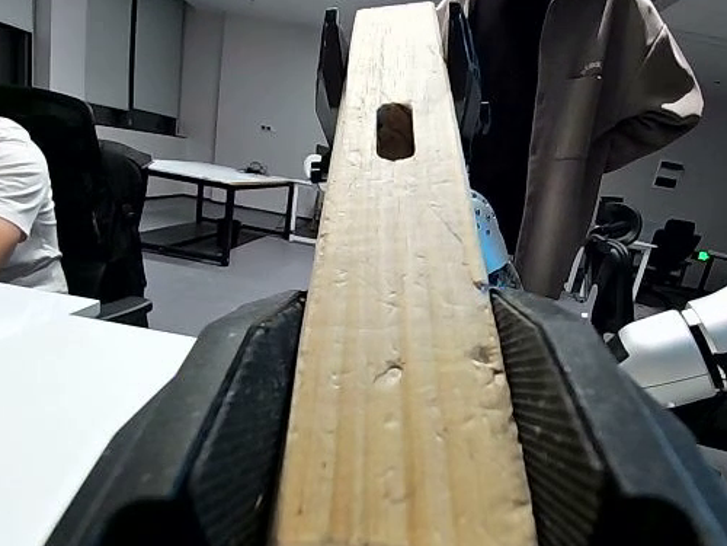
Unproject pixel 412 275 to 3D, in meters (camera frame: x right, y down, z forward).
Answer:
(0.010, 0.001, 0.089)

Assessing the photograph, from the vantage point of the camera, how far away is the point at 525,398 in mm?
68

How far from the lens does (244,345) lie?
0.225 feet

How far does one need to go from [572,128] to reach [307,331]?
0.905m

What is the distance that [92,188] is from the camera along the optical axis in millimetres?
1228

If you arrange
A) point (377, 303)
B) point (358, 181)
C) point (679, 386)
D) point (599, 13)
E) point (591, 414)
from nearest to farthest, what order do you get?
point (591, 414)
point (377, 303)
point (358, 181)
point (679, 386)
point (599, 13)

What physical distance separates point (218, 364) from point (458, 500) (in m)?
0.040

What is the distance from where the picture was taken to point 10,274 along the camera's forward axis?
955 millimetres

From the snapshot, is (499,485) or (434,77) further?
(434,77)

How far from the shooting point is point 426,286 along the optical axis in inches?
3.44

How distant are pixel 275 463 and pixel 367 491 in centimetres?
1.5

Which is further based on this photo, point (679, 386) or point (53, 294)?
point (53, 294)

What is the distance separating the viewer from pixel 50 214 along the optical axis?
1.014 metres

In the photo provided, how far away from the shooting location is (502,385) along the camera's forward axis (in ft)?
0.240

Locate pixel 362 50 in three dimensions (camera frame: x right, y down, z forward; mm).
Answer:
(0, -73, 145)

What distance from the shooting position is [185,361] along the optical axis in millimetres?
68

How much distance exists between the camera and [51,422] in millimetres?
502

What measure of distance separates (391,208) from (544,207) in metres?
0.855

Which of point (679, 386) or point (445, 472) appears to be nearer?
point (445, 472)

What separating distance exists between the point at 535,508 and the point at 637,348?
0.347 meters

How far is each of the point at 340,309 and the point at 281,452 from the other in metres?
0.028

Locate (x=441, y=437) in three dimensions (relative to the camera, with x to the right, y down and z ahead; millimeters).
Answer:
(12, 26, 69)

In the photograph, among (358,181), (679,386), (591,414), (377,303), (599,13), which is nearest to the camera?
(591,414)
